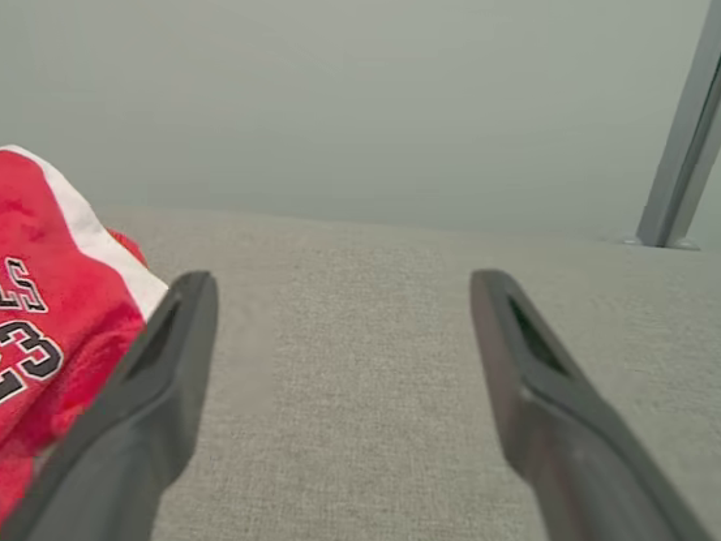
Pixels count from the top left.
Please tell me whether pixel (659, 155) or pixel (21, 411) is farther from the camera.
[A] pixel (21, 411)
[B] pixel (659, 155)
B
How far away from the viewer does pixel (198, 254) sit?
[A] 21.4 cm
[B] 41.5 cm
B
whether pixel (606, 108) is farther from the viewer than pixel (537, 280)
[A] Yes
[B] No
A
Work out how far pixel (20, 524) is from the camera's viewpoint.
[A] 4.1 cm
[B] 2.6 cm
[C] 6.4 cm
C
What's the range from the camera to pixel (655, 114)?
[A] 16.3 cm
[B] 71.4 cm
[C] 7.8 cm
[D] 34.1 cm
B
